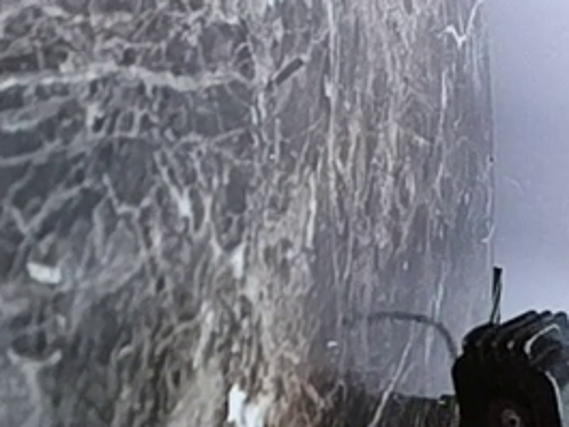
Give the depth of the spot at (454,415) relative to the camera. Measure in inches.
Close to 15.9 in.
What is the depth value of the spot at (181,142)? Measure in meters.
About 0.105 m.
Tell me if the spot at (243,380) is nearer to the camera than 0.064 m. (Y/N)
N
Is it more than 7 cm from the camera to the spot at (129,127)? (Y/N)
Y
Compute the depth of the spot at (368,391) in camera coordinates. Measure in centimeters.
21.3 cm or so.
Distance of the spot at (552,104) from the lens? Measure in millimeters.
I'd estimate 575 mm.
